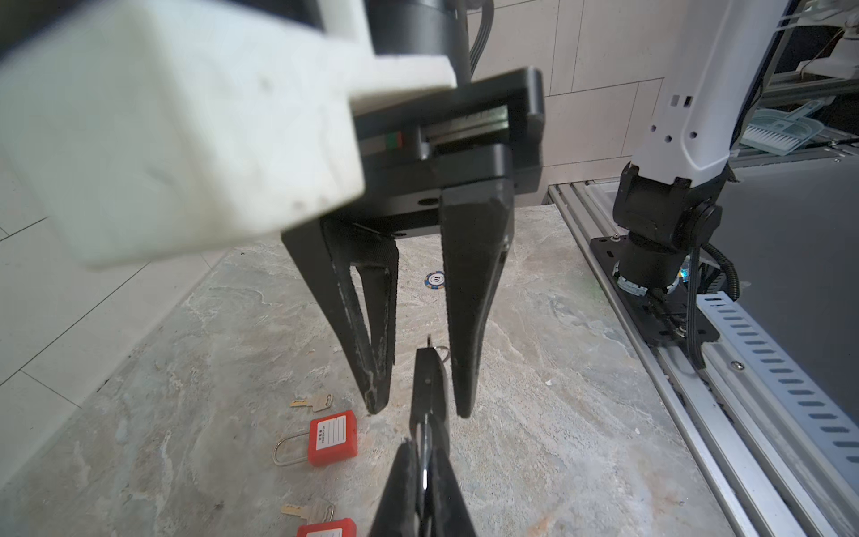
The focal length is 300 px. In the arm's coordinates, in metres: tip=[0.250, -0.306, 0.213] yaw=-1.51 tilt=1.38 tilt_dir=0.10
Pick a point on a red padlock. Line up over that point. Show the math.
Red padlock: pixel (332, 446)
Where the gripper would land: below the picture
Offset right in the picture ≈ -0.115 m
Offset up in the picture ≈ 0.103 m
Picture right, in the arm's axes = (cos(yaw), sin(yaw)) = (cos(-1.51), sin(-1.51)) = (0.061, -0.998)
Picture up, in the arm's axes = (-sin(yaw), cos(yaw)) = (0.998, 0.061)
Move = offset right × picture right + offset up × picture up = -0.115 × (0.061, -0.998) + 0.103 × (0.998, 0.061) = (0.096, 0.121) m
Goal = tip + move = (0.250, -0.306) + (0.096, 0.121) = (0.346, -0.185) m
Length of the move = √(0.096² + 0.121²) = 0.154 m
Already lined up (within 0.02 m)? 0.154 ≥ 0.02, so no
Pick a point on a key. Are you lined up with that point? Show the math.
Key: pixel (317, 513)
Where the gripper would land: below the picture
Offset right in the picture ≈ -0.125 m
Offset up in the picture ≈ 0.056 m
Picture right, in the arm's axes = (cos(yaw), sin(yaw)) = (cos(-1.51), sin(-1.51)) = (0.061, -0.998)
Picture up, in the arm's axes = (-sin(yaw), cos(yaw)) = (0.998, 0.061)
Move = offset right × picture right + offset up × picture up = -0.125 × (0.061, -0.998) + 0.056 × (0.998, 0.061) = (0.048, 0.128) m
Goal = tip + move = (0.250, -0.306) + (0.048, 0.128) = (0.298, -0.178) m
Length of the move = √(0.048² + 0.128²) = 0.137 m
Lined up (within 0.02 m)? 0.137 ≥ 0.02, so no
